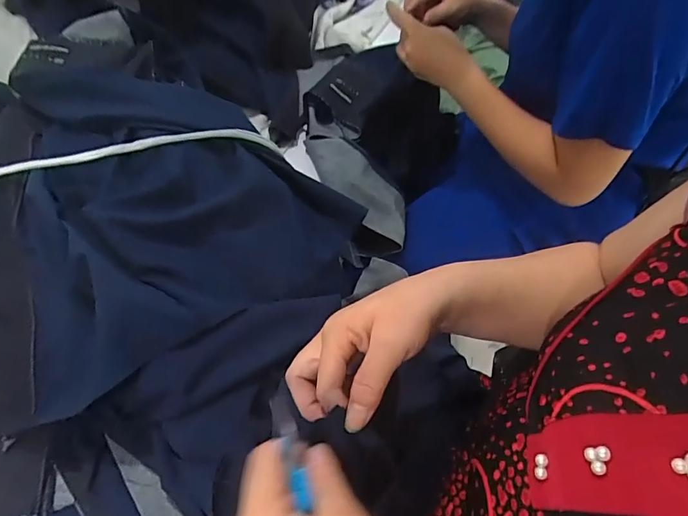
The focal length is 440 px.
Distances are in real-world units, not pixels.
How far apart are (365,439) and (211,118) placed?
0.43 m

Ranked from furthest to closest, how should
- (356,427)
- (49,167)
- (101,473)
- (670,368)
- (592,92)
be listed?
(49,167), (592,92), (101,473), (356,427), (670,368)

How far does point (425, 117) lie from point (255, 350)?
540 millimetres

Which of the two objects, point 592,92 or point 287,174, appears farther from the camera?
point 287,174

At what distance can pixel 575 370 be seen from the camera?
22.1 cm

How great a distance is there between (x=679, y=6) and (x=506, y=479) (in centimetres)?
44.9

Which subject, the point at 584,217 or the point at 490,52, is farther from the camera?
the point at 490,52

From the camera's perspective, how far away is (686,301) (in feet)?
0.65

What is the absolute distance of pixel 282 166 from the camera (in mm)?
567

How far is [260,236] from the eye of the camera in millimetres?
524

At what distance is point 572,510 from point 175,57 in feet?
2.66

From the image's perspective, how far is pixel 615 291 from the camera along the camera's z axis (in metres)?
0.23

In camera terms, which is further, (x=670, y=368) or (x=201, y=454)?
(x=201, y=454)

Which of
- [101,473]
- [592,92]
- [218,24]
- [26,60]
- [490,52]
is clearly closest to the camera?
[101,473]

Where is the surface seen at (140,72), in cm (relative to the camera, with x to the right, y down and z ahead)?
(-30.5, -28.0, 68.3)

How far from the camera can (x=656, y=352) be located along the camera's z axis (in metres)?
0.20

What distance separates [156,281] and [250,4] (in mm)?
682

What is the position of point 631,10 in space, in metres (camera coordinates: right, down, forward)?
(0.279, -0.239, 0.413)

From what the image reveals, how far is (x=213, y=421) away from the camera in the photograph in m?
0.41

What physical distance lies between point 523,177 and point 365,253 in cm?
25.9

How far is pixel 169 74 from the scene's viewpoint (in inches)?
28.58

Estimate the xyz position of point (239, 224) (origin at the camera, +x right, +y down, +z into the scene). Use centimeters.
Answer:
(-11.9, -3.8, 51.2)

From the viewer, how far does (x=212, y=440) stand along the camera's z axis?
401 millimetres
